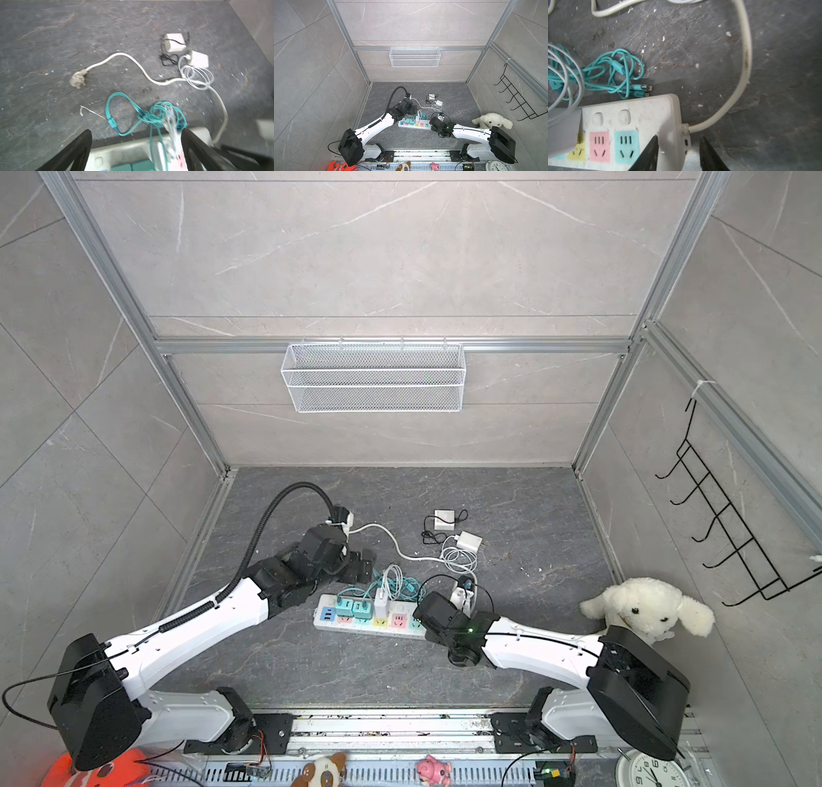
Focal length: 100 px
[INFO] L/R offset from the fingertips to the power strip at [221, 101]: 0.279m right
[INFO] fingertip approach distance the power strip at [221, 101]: 0.186m
